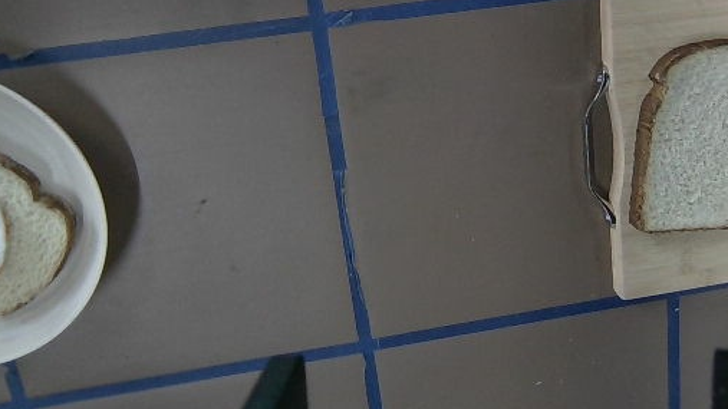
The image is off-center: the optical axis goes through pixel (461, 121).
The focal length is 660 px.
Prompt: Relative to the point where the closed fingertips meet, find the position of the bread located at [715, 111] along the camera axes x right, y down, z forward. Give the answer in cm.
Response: (16.3, -6.7, 29.3)

